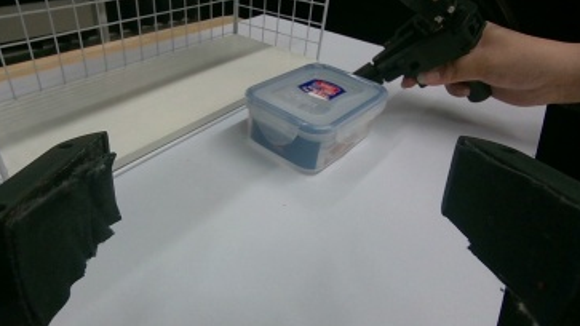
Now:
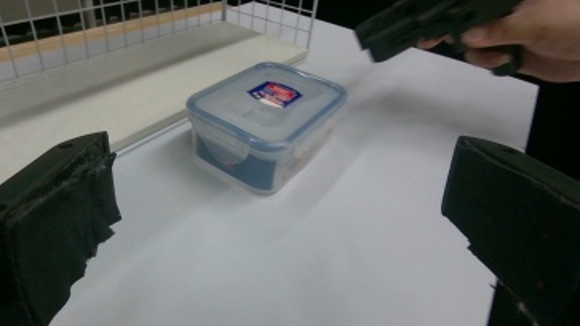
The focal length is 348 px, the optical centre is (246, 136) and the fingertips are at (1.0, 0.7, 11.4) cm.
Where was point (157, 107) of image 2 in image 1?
[174, 116]
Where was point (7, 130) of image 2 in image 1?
[33, 140]
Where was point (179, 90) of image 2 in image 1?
[196, 100]
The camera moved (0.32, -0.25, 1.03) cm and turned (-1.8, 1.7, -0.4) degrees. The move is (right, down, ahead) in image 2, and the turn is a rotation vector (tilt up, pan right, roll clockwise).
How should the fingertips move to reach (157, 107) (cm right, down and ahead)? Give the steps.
In image 1: (174, 116)
Lens distortion: small
With the camera's turn undone = (174, 116) rotated by (1.8, -1.7, 0.4) degrees = (163, 104)
Shift in x = 163 - 157 = 6 px, too small to triangulate
Depth by eye ~ 32.2 cm
Right of the camera = (x - centre x) * depth / focal length = (157 - 246) * 32.2 / 348 = -8.2 cm
Down from the camera = (y - centre y) * depth / focal length = (107 - 136) * 32.2 / 348 = -2.7 cm
From the fingertips = (right, down, depth) - fingertips = (-8.2, -2.7, 32.2) - (1.0, 0.7, 11.4) = (-9.2, -3.4, 20.8) cm
Is that point where the fingertips would close? no
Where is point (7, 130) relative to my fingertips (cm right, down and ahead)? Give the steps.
In image 1: (33, 140)
Lens distortion: small, but the shift is too small to rely on once the turn is undone
Depth by eye ~ 27.3 cm
Right of the camera ~ -19.0 cm
Down from the camera ~ -0.5 cm
From the fingertips = (right, down, depth) - fingertips = (-19.0, -0.5, 27.3) - (1.0, 0.7, 11.4) = (-20.0, -1.2, 15.9) cm
Is that point where the fingertips would close? no
